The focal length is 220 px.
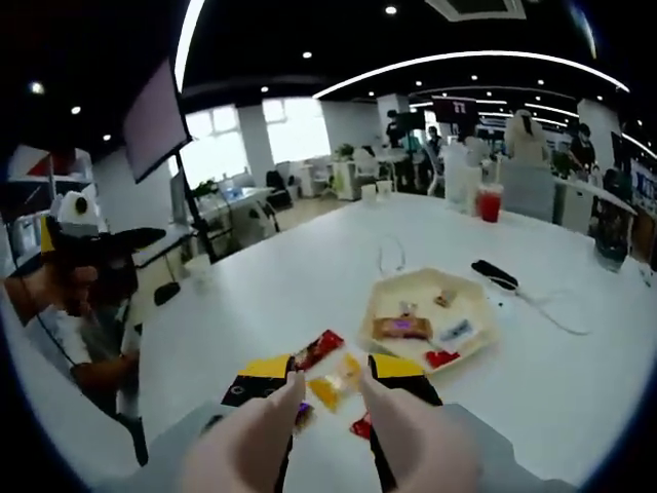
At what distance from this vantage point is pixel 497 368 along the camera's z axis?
0.654ft

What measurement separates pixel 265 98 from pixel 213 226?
10.748ft

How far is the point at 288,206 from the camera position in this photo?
2.354 meters

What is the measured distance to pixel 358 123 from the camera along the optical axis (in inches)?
221.50

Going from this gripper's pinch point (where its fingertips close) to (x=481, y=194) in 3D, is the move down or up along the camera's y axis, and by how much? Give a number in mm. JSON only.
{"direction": "up", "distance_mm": 254}

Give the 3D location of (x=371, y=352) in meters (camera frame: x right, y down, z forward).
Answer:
(0.055, 0.140, 0.284)

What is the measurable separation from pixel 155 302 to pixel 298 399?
0.638m

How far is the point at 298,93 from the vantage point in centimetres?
443.4

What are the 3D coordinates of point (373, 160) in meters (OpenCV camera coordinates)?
(0.641, -1.477, 3.157)

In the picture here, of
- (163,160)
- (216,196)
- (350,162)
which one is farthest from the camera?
(350,162)

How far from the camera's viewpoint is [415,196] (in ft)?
3.156

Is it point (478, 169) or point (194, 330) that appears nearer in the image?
point (194, 330)

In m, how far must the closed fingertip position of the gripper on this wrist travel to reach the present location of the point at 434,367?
0.171

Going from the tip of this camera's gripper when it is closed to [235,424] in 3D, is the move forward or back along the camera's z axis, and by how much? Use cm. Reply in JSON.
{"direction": "back", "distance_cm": 8.6}

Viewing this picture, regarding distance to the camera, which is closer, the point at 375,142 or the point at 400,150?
the point at 400,150

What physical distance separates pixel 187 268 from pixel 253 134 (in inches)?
191.34

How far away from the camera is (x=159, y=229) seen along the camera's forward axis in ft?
0.647

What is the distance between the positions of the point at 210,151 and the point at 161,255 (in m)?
4.316

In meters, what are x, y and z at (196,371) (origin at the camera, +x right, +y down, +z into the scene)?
(-0.231, 0.199, 0.276)

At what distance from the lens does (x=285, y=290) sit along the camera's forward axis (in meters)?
0.462

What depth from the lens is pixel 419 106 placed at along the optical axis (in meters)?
4.995

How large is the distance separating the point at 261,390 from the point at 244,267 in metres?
0.570

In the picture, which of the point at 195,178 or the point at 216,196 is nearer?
the point at 216,196

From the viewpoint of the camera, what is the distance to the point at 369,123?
5.792 meters

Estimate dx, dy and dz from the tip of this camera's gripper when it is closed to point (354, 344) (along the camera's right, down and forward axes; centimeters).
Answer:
(2.2, 7.9, 17.6)

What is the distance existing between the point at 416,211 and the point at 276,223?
2.071m

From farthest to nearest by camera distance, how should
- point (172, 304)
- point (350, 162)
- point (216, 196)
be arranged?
point (350, 162), point (216, 196), point (172, 304)
